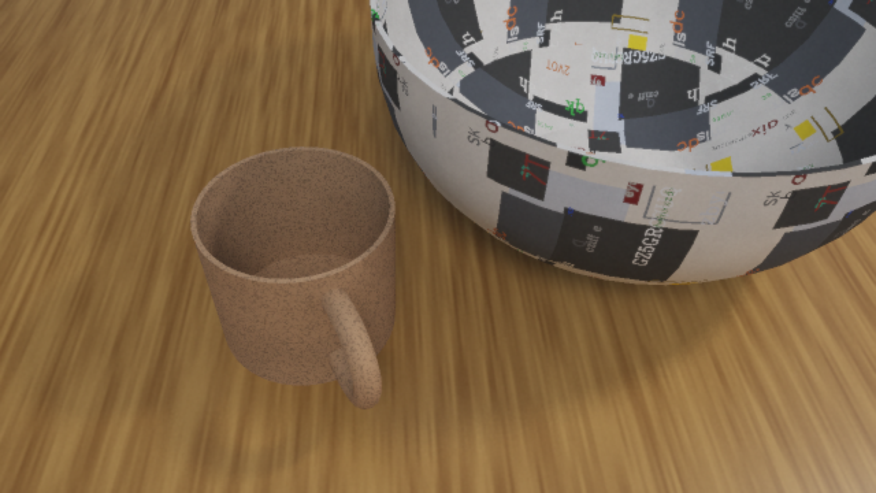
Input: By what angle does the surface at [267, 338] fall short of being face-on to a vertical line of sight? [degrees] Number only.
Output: 89
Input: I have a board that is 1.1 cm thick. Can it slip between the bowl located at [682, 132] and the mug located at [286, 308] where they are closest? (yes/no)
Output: yes
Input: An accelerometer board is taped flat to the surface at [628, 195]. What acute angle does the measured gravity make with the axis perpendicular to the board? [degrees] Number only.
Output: 89
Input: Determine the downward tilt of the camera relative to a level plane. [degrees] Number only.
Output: 45
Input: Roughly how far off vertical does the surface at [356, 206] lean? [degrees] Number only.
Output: 1
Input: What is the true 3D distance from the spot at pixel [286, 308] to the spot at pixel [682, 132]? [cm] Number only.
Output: 25.8
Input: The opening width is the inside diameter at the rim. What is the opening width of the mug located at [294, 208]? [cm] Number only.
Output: 7.2
